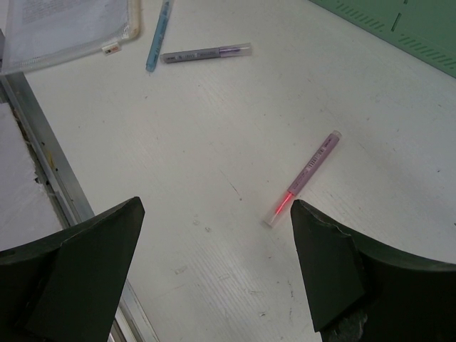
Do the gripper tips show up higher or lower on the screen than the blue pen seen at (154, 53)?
lower
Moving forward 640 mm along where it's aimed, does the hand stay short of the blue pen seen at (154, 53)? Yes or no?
no
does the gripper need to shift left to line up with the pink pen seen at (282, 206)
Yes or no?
no
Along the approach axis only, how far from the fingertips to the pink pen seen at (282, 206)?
7.3 cm
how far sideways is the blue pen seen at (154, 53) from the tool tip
9.3 cm to the left
